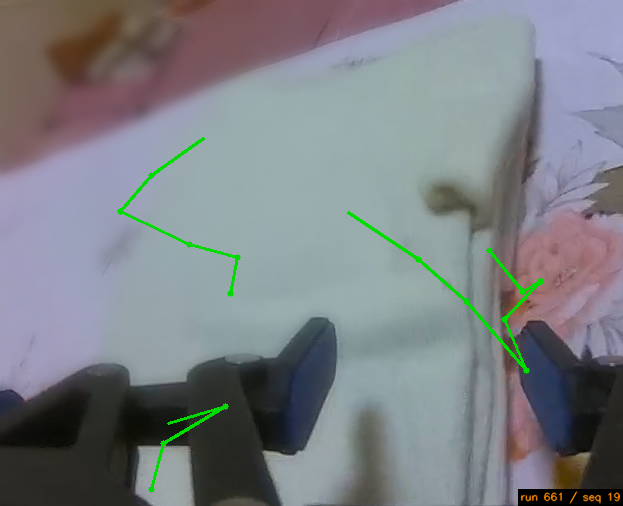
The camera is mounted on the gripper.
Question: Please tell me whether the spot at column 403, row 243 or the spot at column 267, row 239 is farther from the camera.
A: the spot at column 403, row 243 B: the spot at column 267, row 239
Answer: B

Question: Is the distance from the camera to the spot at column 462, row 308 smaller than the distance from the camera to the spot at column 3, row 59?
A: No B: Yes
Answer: B

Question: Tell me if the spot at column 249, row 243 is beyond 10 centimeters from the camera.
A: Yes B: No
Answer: A

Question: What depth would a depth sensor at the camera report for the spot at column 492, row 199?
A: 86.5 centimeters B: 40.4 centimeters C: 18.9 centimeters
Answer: C

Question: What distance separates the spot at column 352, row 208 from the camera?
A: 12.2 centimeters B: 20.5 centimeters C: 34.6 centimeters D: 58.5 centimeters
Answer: B

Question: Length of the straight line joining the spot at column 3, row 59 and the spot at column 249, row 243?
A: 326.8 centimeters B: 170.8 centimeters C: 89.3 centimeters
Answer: B

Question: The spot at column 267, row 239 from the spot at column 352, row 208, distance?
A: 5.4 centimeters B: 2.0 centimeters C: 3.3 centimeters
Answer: C

